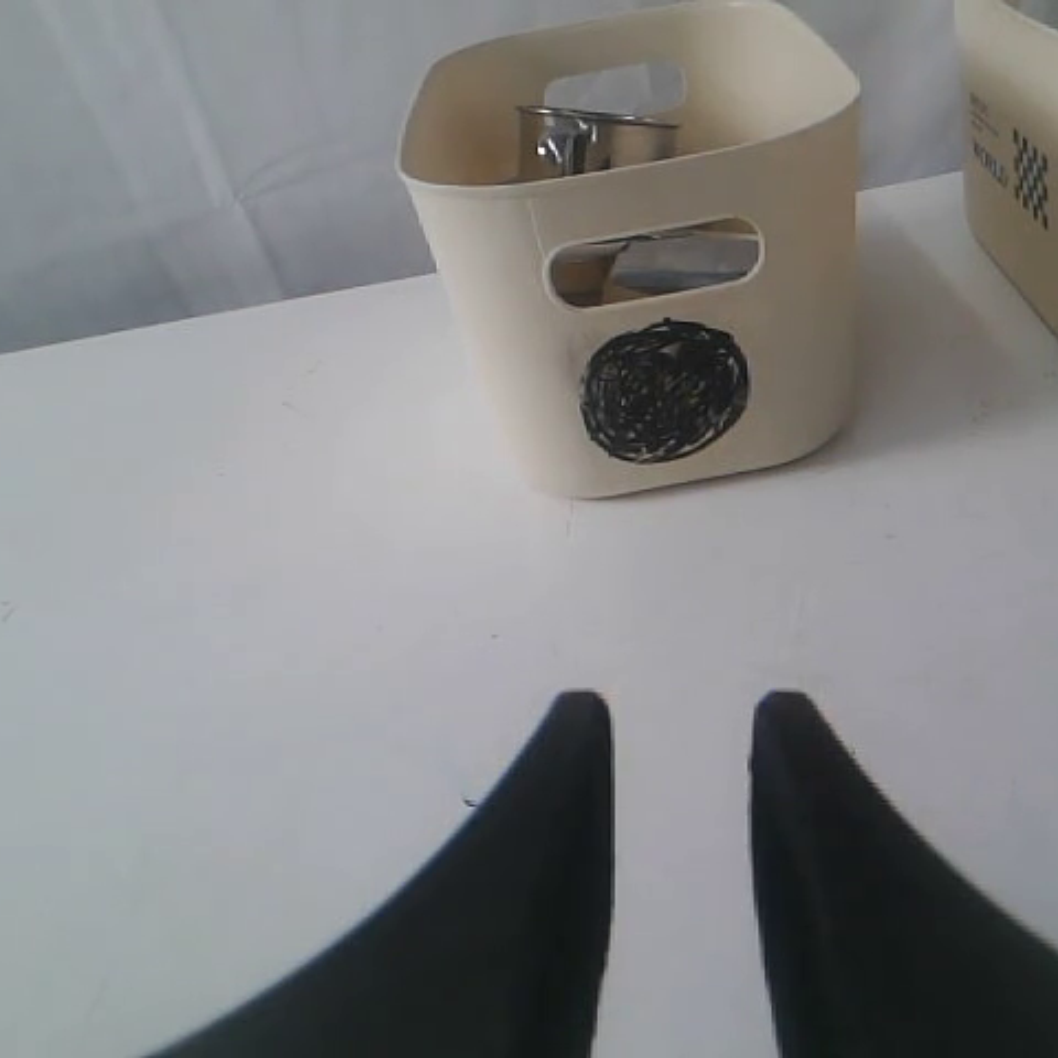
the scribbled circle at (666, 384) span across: 0.068 m
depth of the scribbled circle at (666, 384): 0.431 m
